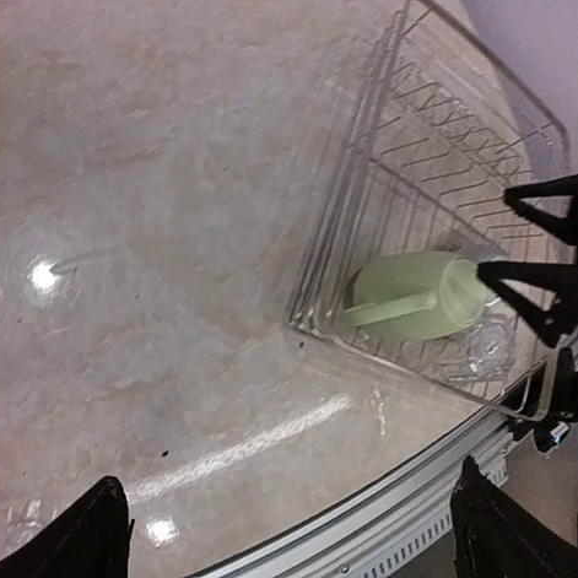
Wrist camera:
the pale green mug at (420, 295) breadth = 0.074 metres
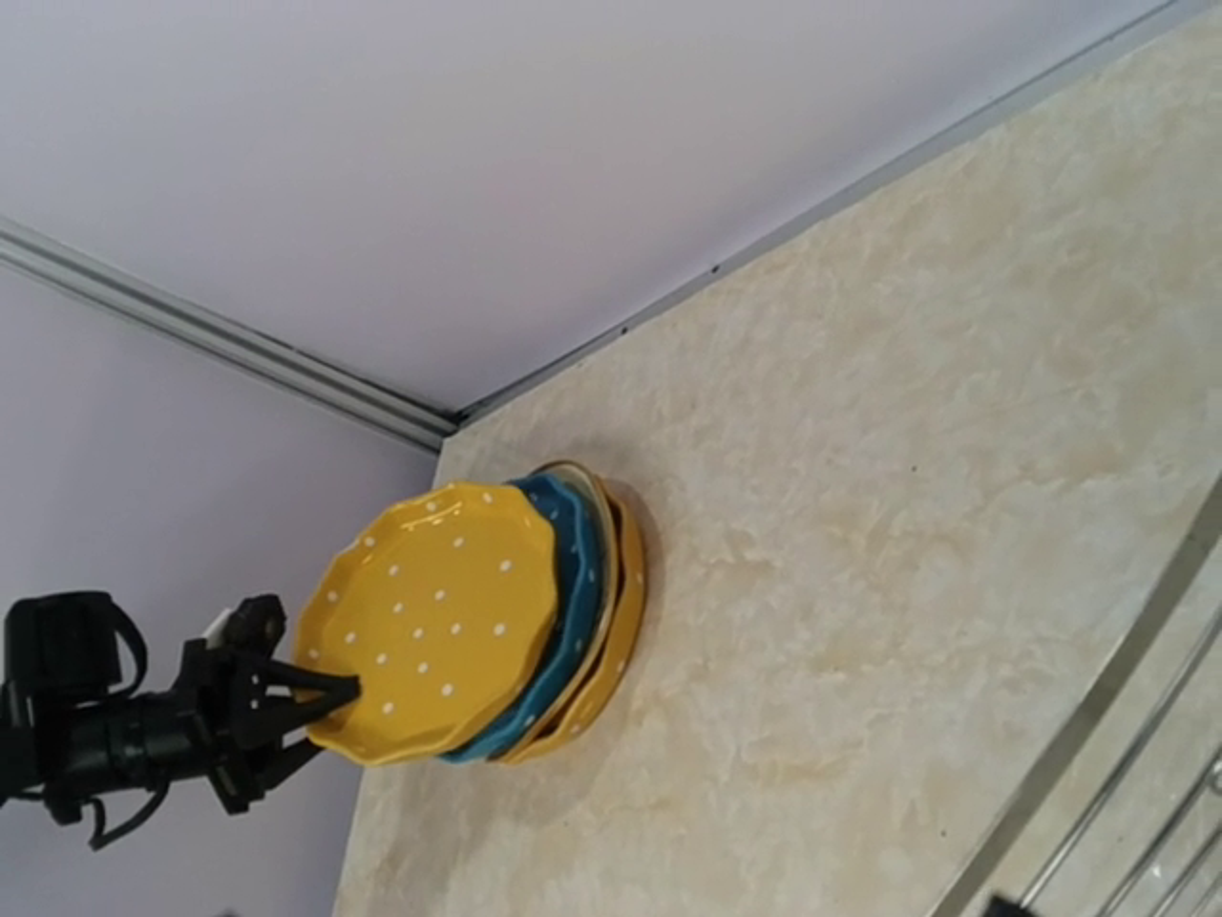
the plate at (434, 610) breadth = 0.195 metres
